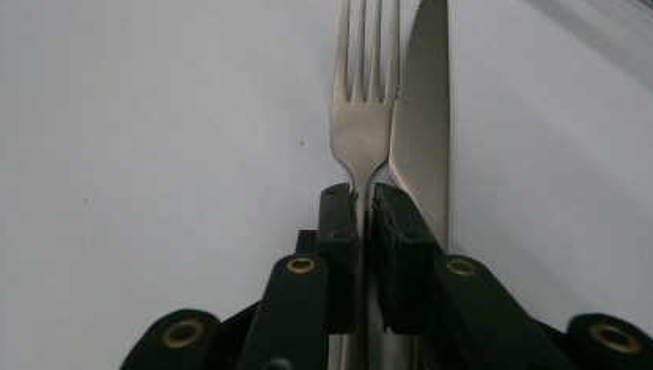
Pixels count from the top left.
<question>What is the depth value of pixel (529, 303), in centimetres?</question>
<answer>10.2 cm</answer>
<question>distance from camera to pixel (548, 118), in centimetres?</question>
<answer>11.8 cm</answer>
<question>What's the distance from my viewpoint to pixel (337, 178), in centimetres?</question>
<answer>10.3 cm</answer>
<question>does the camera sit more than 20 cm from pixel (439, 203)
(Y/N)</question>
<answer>N</answer>
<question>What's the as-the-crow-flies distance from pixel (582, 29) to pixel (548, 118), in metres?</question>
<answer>0.042 m</answer>
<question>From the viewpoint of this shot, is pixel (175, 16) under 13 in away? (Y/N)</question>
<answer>Y</answer>
